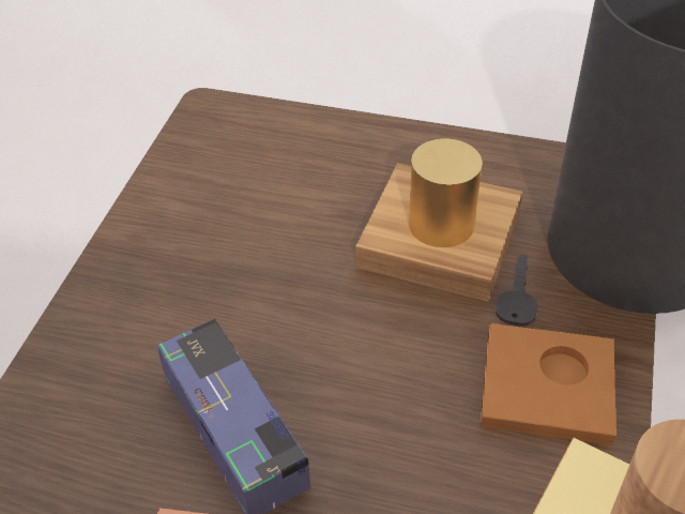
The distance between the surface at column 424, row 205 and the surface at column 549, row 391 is 125mm.
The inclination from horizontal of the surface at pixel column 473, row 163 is 0°.
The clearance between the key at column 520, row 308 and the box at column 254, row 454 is 147mm.
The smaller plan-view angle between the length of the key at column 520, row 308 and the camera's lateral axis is 75°.
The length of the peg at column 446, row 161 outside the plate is 50mm.
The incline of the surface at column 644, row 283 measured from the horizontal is 90°.
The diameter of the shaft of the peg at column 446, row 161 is 40mm.
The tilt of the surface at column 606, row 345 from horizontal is 0°.
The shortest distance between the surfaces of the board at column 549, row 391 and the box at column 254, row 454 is 95mm.
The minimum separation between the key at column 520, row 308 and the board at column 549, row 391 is 8mm.
